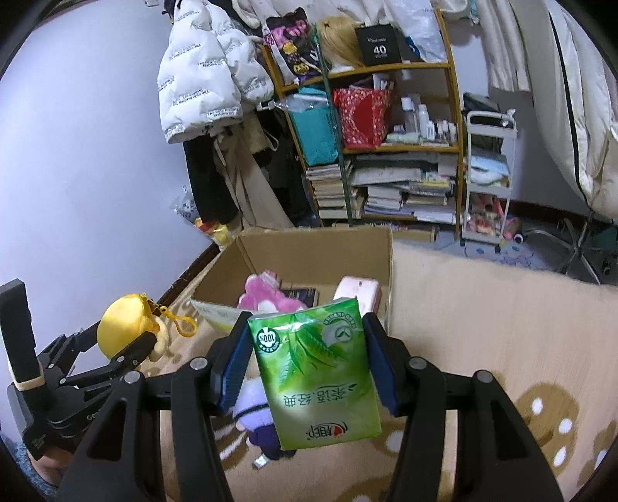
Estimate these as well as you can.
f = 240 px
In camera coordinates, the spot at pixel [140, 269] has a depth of 1002 mm.
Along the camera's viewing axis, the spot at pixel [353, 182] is 987 mm out.
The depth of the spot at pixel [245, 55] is 628 mm.
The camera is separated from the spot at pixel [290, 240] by 353 mm.
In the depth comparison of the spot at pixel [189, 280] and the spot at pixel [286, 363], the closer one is the spot at pixel [286, 363].
